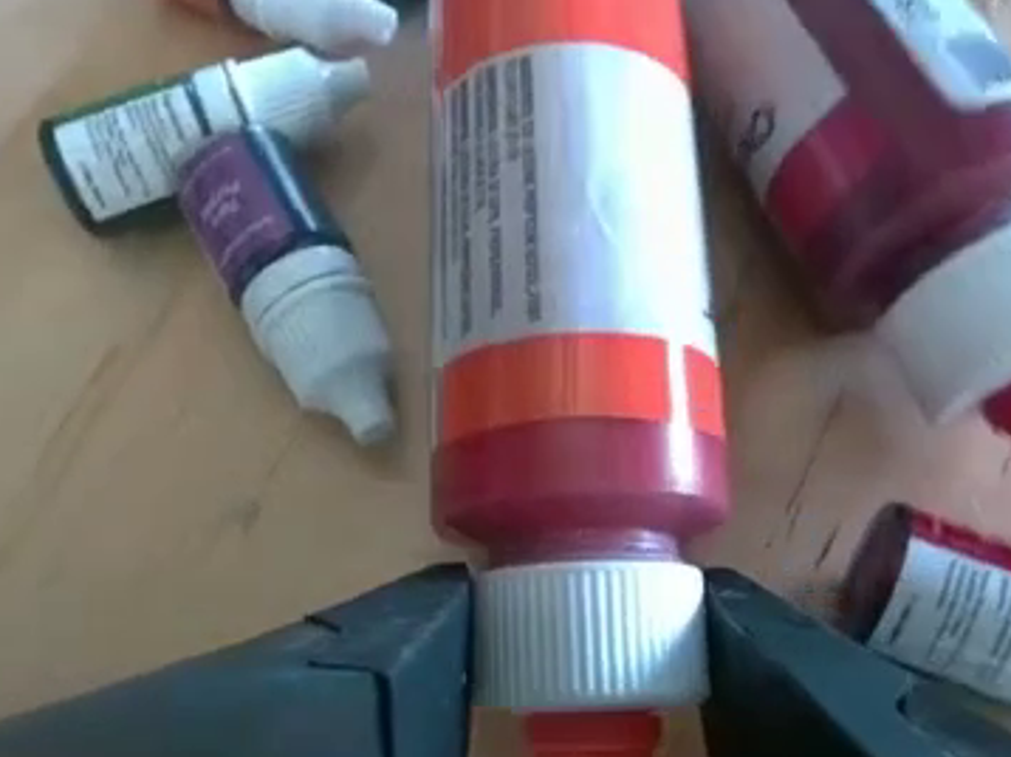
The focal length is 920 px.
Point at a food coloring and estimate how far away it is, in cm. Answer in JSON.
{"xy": [571, 249], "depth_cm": 10.1}
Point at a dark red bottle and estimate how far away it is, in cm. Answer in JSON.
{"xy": [913, 134], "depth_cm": 10.8}
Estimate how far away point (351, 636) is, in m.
0.084
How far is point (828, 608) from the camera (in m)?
0.119
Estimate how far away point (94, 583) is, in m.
0.125
